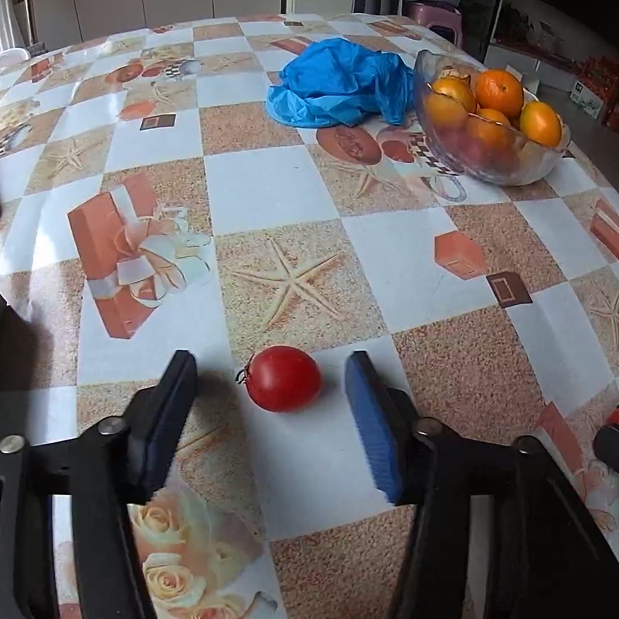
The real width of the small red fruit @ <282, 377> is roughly 2.4 centimetres.
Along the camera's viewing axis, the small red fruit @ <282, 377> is 10.9 centimetres out.
